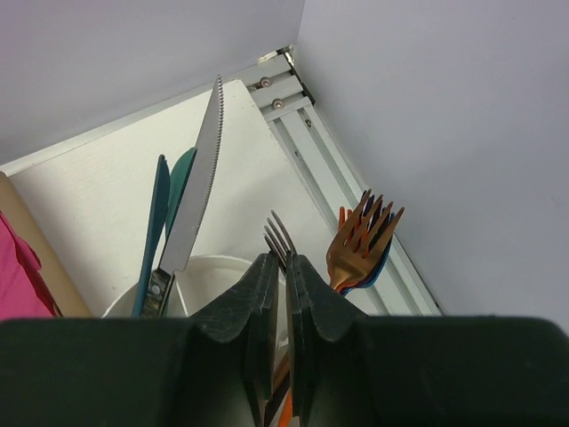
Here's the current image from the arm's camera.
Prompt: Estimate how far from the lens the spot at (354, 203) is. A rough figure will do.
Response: ~15 inches

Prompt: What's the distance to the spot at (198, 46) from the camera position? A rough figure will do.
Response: ~13 inches

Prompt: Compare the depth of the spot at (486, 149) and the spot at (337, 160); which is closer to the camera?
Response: The spot at (486, 149)

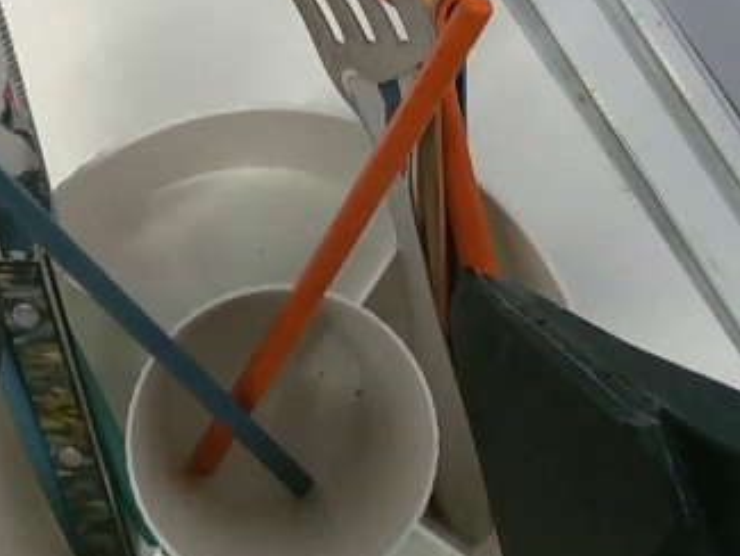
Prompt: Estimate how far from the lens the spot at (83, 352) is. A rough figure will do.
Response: ~8 inches

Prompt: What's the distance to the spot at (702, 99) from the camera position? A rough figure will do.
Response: ~14 inches

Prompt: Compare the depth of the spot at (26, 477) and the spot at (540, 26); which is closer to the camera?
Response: The spot at (26, 477)

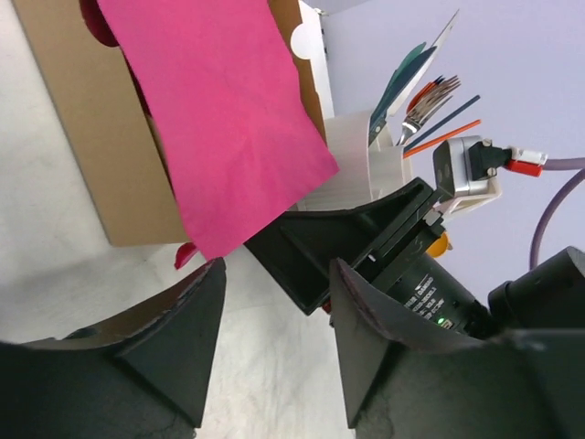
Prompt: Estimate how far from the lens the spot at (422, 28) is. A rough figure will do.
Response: ~21 inches

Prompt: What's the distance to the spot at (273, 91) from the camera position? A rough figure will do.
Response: ~11 inches

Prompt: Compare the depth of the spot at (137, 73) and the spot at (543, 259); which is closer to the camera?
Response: The spot at (137, 73)

